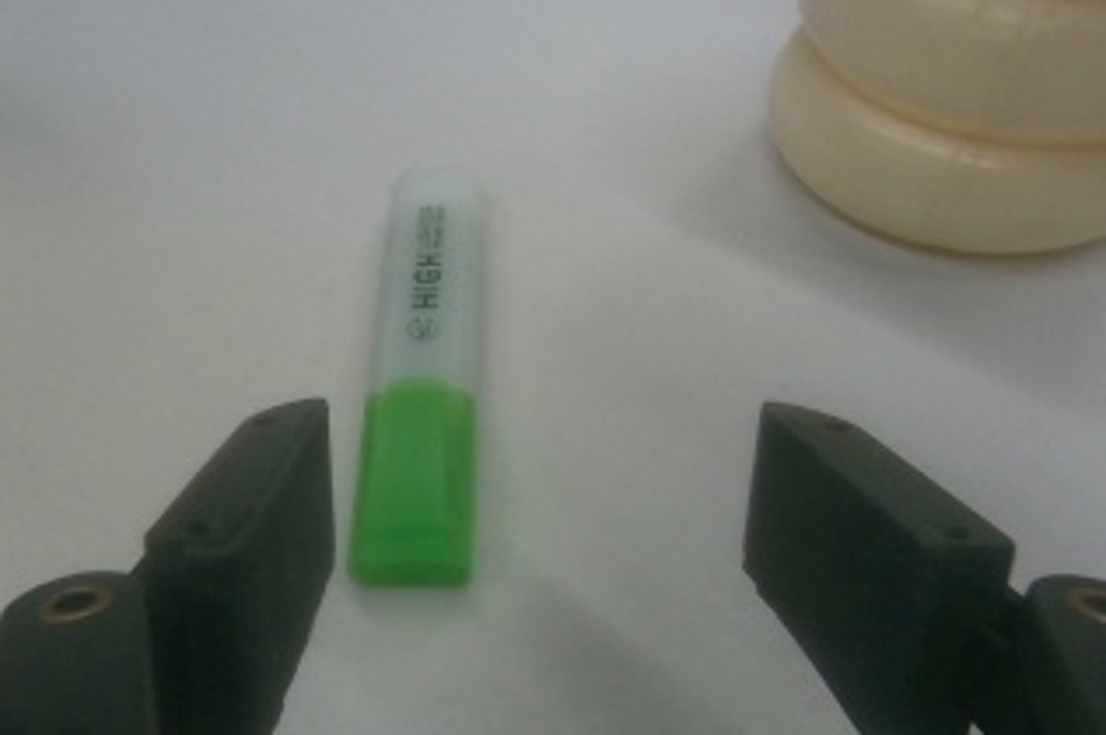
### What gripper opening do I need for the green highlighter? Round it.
About 1in

